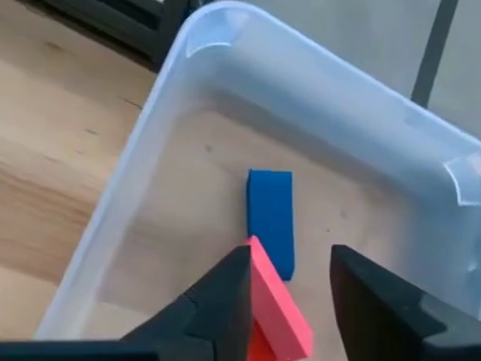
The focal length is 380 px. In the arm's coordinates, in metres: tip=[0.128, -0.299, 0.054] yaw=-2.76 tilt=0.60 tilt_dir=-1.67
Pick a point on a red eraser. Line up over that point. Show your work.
Red eraser: at (270, 319)
Going straight down, the gripper lands at: (239, 259)
Gap right in the image ≈ -0.006 m, ignoring height (the point only appears right of the landing spot because of the viewpoint)
Gap up in the image ≈ -0.017 m
Image right, in the arm's axes = (cos(yaw), sin(yaw)) = (cos(-2.76), sin(-2.76)) = (-0.928, -0.372)
Image up, in the arm's axes = (-sin(yaw), cos(yaw)) = (0.372, -0.928)
Move = gap right × image right + gap up × image up = -0.006 × (-0.928, -0.372) + (-0.017) × (0.372, -0.928) = (-0.001, 0.018) m
Goal = tip + move = (0.128, -0.299) + (-0.001, 0.018) = (0.127, -0.281) m
Length of the move = √((-0.001)² + 0.018²) = 0.018 m
Lined up already (within 0.02 m)? 0.018 < 0.02, so yes
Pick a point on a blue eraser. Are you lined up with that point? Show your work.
Blue eraser: at (270, 218)
Going straight down, the gripper lands at: (239, 259)
Gap right in the image ≈ 0.011 m
Gap up in the image ≈ 0.017 m
Image right, in the arm's axes = (cos(yaw), sin(yaw)) = (cos(-2.76), sin(-2.76)) = (-0.928, -0.372)
Image up, in the arm's axes = (-sin(yaw), cos(yaw)) = (0.372, -0.928)
Move = gap right × image right + gap up × image up = 0.011 × (-0.928, -0.372) + 0.017 × (0.372, -0.928) = (-0.004, -0.020) m
Goal = tip + move = (0.128, -0.299) + (-0.004, -0.020) = (0.124, -0.319) m
Length of the move = √((-0.004)² + (-0.020)²) = 0.02040 m
Lined up (within 0.02 m)? 0.02040 ≥ 0.02, so no
